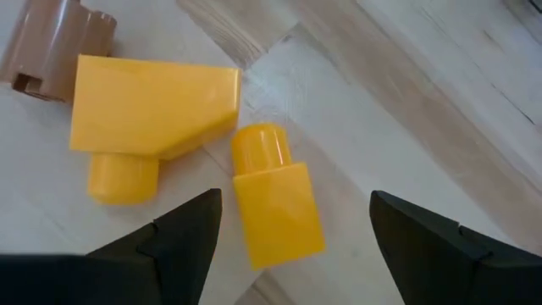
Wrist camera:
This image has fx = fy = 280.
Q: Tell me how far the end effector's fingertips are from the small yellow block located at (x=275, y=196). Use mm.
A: 9 millimetres.
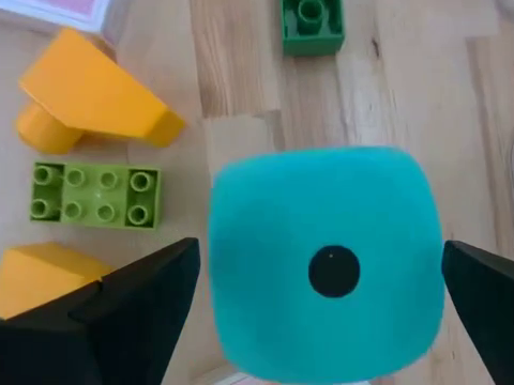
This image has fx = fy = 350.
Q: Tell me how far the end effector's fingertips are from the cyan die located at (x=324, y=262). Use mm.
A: 5 millimetres.
